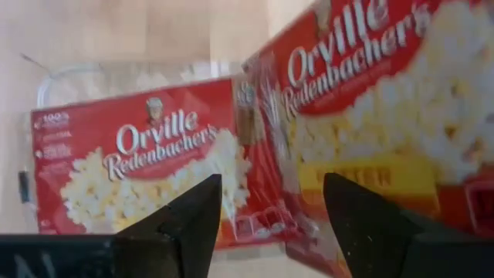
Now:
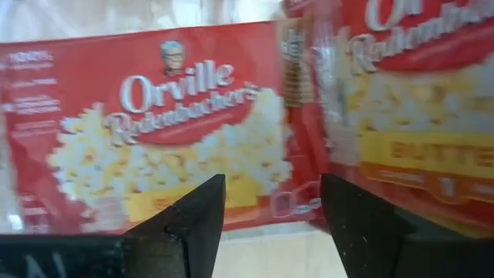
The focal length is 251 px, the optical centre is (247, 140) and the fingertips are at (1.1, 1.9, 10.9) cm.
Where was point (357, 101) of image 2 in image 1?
[291, 139]
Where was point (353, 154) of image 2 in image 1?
[295, 182]
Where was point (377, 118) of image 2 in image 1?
[304, 152]
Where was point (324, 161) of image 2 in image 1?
[278, 189]
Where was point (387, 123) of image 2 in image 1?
[311, 156]
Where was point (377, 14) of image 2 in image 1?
[293, 72]
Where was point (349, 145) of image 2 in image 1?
[292, 175]
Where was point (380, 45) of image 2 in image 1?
[296, 95]
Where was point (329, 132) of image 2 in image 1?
[279, 165]
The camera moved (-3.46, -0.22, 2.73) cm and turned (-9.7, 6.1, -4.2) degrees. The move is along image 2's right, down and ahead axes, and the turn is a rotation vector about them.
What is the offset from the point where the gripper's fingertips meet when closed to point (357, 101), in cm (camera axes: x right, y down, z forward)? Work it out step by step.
Match in image 1: (291, 139)
Lens distortion: small
With the camera's turn undone = (291, 139) rotated by (9.7, -6.1, 4.2) degrees = (266, 99)
Shift in x = 266 - 357 = -91 px
Pixels from centre = 266 - 247 = 19 px
Depth = (focal length * move right - pixels from centre * move ahead) / shift = (251 * (-3.46) - 19 * 2.73) / (-91) = (-868.46 - 51.87) / (-91) = -920.33 / (-91) = 10.1 cm
Right of the camera = (x - centre x) * depth / focal length = (357 - 247) * 10.1 / 251 = 4.4 cm
Down from the camera = (y - centre y) * depth / focal length = (101 - 140) * 10.1 / 251 = -1.6 cm
Offset = (right, down, depth) - fingertips = (4.4, -1.6, 10.1) - (1.1, 1.9, 10.9) = (3.3, -3.5, -0.8) cm
Between the fingers? no
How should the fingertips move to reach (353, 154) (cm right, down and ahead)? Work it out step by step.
Match in image 1: (295, 182)
Lens distortion: small
With the camera's turn undone = (295, 182) rotated by (9.7, -6.1, 4.2) degrees = (266, 141)
Shift in x = 266 - 353 = -87 px
Pixels from centre = 266 - 247 = 19 px
Depth = (focal length * move right - pixels from centre * move ahead) / shift = (251 * (-3.46) - 19 * 2.73) / (-87) = (-868.46 - 51.87) / (-87) = -920.33 / (-87) = 10.6 cm
Right of the camera = (x - centre x) * depth / focal length = (353 - 247) * 10.6 / 251 = 4.5 cm
Down from the camera = (y - centre y) * depth / focal length = (154 - 140) * 10.6 / 251 = 0.6 cm
Offset = (right, down, depth) - fingertips = (4.5, 0.6, 10.6) - (1.1, 1.9, 10.9) = (3.4, -1.3, -0.3) cm
Between the fingers? maybe
